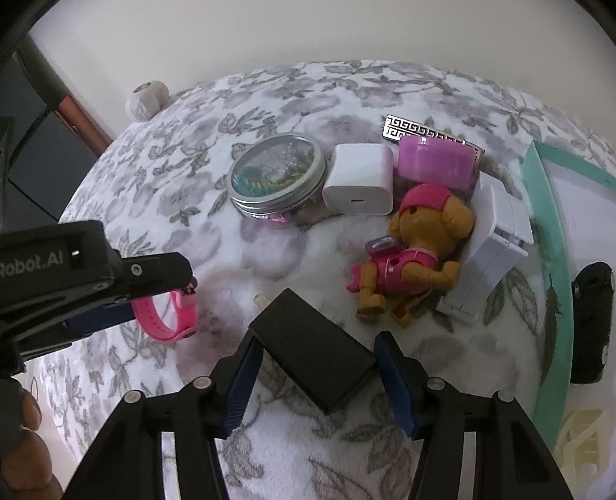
distance from the black charger block at [316, 349] to the white adapter at [490, 247] = 0.082 meters.
viewer distance to the white plug cube at [358, 179] = 0.139 meters.
camera depth of the toy dog at [417, 252] = 0.107 meters.
the spot at pixel [202, 394] depth from viewpoint = 0.067 meters.
foreground pick, the round tin at [277, 181] vs the yarn ball at [148, 102] = The round tin.
distance between the round tin at [277, 181] and the purple tub at [435, 162] = 0.094 meters.
depth of the spot at pixel [466, 237] = 0.102 meters.
the patterned silver bar at [405, 128] camera range = 0.166 meters.
